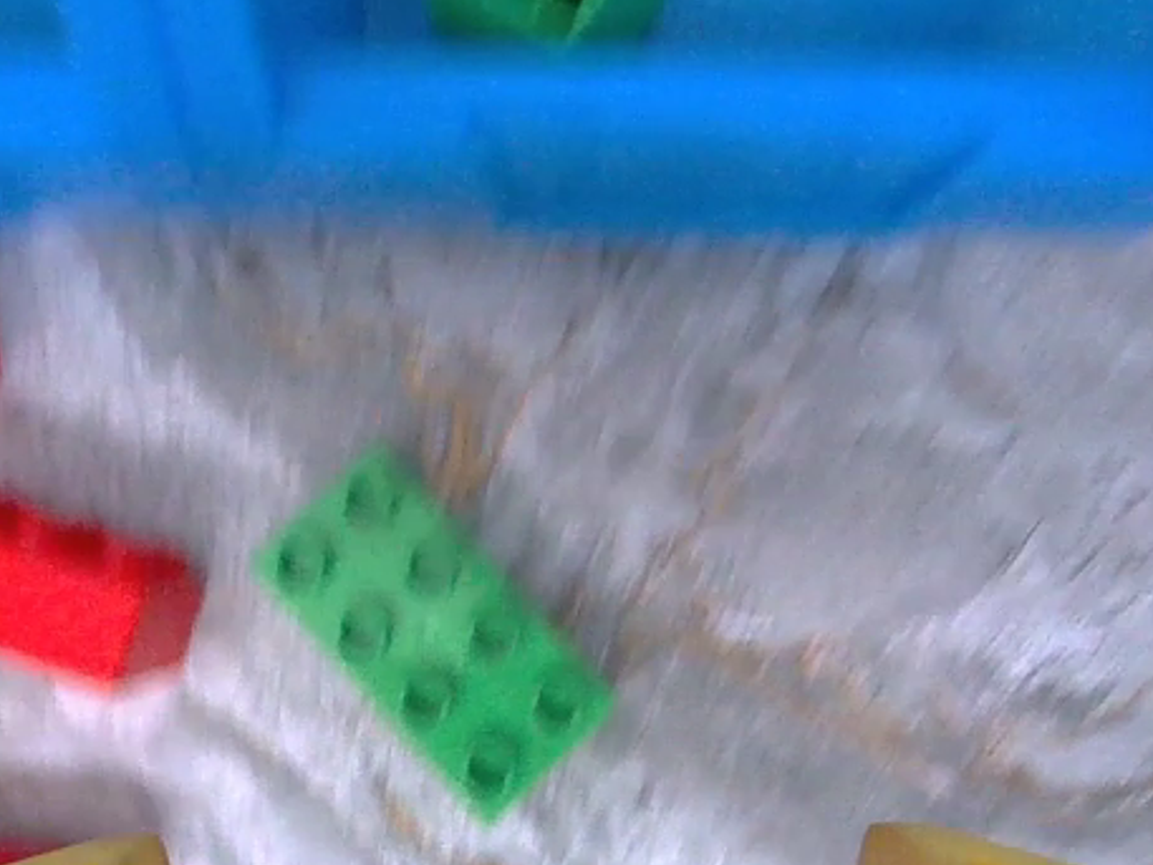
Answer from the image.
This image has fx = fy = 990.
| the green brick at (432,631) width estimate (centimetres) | 3.2 |
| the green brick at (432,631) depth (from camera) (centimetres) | 17.3 |
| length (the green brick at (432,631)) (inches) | 2.5 |
